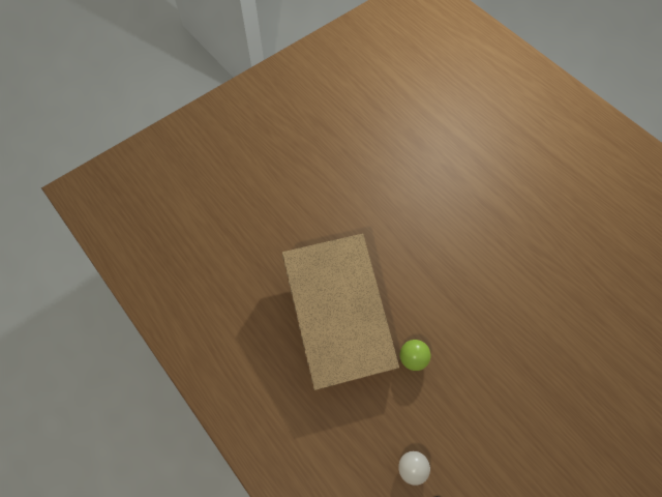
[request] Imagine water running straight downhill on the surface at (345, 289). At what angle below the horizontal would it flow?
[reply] 13 deg
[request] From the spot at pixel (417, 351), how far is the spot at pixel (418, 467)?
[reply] 145 millimeters
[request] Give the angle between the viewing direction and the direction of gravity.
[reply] 25 deg
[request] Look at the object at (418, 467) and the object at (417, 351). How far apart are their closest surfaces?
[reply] 104 millimeters
